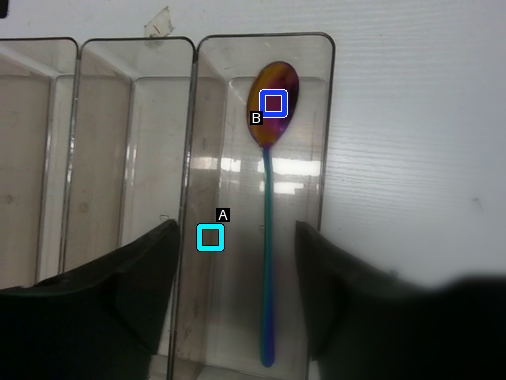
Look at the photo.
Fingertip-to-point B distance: 97 mm.
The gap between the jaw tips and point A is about 87 mm.
